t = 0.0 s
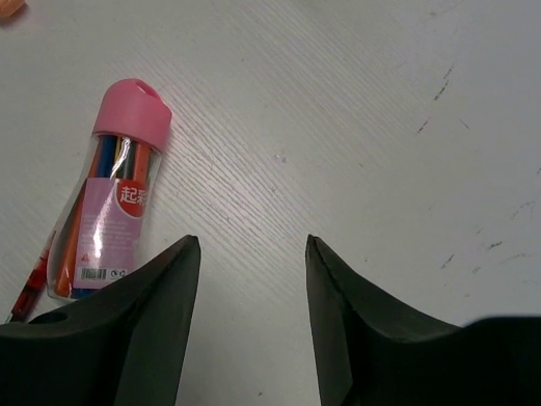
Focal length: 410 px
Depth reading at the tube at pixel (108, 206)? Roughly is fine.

Roughly 9 in

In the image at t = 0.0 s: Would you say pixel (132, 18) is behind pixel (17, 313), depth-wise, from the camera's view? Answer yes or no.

Yes

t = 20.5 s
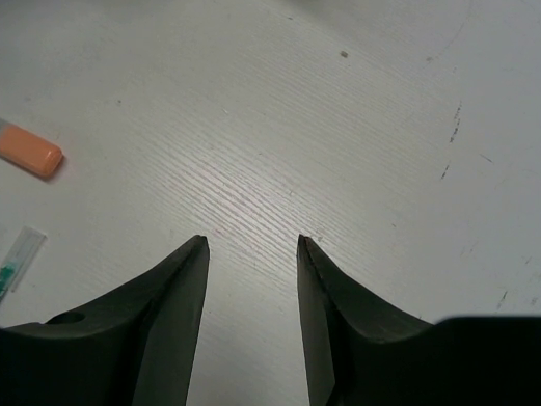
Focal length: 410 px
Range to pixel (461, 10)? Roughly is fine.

Roughly 14 in

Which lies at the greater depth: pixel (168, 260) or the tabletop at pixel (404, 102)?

The tabletop at pixel (404, 102)

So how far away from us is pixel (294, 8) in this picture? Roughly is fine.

Roughly 14 in

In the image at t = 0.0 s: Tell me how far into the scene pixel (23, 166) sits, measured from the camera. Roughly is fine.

Roughly 10 in

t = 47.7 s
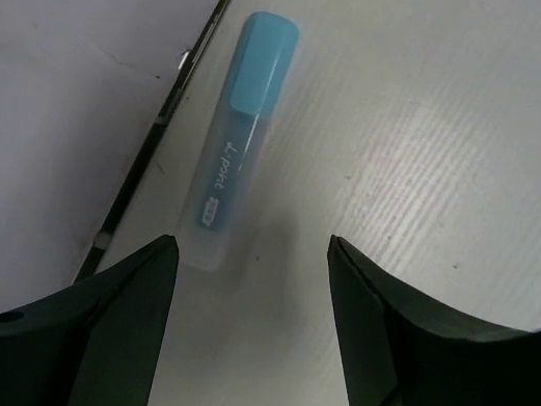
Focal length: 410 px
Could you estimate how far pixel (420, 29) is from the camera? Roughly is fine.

Roughly 7 in

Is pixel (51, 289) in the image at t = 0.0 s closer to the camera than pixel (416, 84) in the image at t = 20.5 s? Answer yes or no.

Yes

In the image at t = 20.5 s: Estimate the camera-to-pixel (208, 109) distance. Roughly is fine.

Roughly 13 in

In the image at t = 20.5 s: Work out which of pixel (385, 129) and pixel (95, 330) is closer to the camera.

Pixel (95, 330)

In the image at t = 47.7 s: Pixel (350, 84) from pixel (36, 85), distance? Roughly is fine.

Roughly 6 in

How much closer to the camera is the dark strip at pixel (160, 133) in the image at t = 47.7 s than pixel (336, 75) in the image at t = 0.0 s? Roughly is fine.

5 in

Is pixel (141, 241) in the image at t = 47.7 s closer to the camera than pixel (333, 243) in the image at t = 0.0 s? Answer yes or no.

Yes

